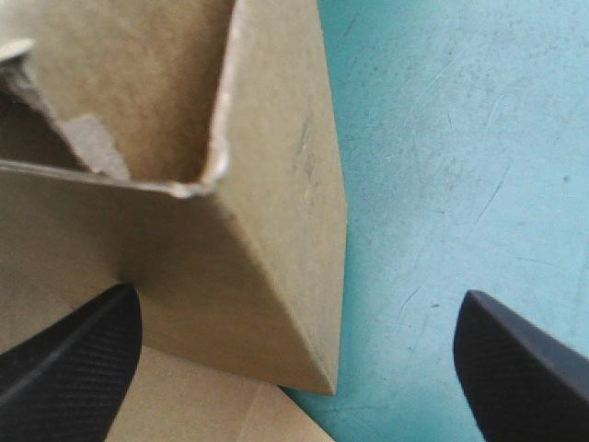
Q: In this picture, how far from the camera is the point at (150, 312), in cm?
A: 16 cm
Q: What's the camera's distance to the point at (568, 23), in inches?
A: 12 in
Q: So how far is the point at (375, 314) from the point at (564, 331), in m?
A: 0.10 m
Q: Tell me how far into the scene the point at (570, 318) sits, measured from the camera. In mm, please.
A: 237 mm
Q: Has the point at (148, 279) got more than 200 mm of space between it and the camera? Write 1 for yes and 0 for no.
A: 0
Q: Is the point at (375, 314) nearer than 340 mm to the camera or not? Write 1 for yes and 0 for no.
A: 1
